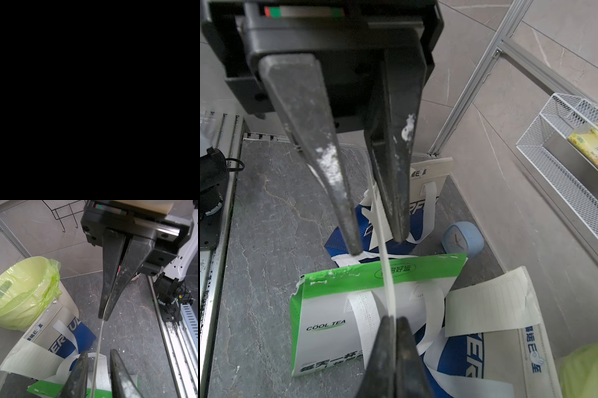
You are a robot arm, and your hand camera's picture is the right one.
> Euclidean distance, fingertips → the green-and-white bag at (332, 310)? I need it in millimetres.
Close to 169 millimetres.
